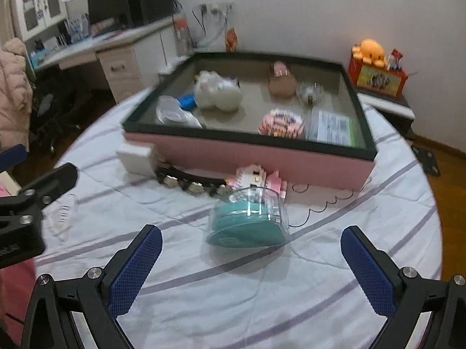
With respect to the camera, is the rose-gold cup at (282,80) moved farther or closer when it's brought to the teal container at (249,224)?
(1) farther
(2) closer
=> (2)
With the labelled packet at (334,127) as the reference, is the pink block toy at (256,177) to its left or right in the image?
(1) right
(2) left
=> (2)
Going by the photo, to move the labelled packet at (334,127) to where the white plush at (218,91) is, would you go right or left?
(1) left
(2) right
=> (1)
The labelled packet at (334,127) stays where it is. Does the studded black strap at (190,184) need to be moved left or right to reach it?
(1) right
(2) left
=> (1)
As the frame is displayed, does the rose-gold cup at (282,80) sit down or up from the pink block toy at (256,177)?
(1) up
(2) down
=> (1)
